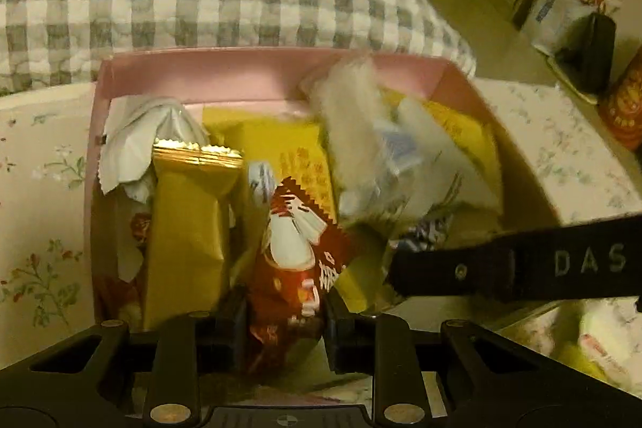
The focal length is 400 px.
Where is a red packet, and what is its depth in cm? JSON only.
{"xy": [303, 253], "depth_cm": 13.4}
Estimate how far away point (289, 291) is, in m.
0.127
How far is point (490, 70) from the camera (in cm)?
112.3
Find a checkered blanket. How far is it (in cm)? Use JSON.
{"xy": [27, 9], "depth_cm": 19.8}
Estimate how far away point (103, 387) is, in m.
0.064
